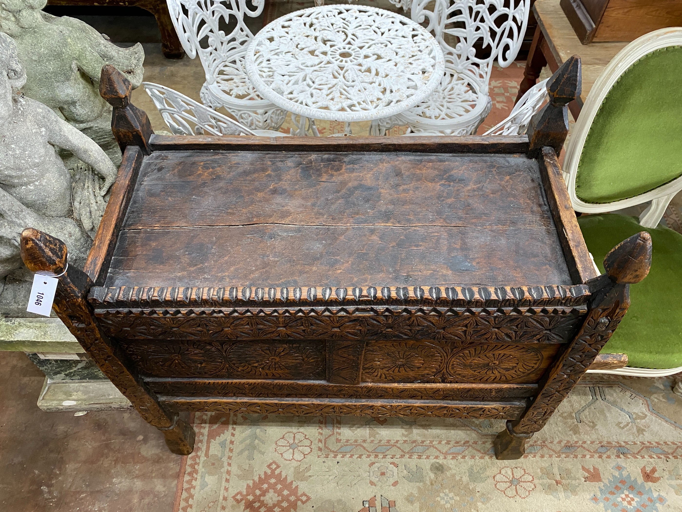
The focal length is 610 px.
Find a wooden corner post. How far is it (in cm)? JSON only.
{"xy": [584, 342], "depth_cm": 105.3}
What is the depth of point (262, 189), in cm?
121.4
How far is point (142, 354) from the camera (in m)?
1.149
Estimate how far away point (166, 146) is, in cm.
126.4
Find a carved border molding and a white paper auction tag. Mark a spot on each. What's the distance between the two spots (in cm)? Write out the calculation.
Carved border molding: pixel (337, 298), depth ~ 99.0 cm
White paper auction tag: pixel (42, 295), depth ~ 93.2 cm
Gap across the image ~ 45.2 cm
Depth gap = 99.0 - 93.2 = 5.8 cm
Total distance = sqrt(gap across the image**2 + depth gap**2) = sqrt(45.2**2 + 5.8**2) = 45.6 cm
